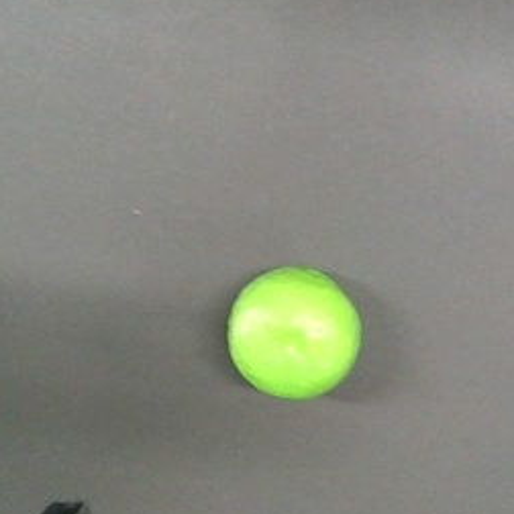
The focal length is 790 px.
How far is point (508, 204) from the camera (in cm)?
49.2
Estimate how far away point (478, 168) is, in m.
0.49
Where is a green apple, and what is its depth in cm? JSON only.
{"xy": [294, 321], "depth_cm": 43.2}
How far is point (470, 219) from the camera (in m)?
0.49
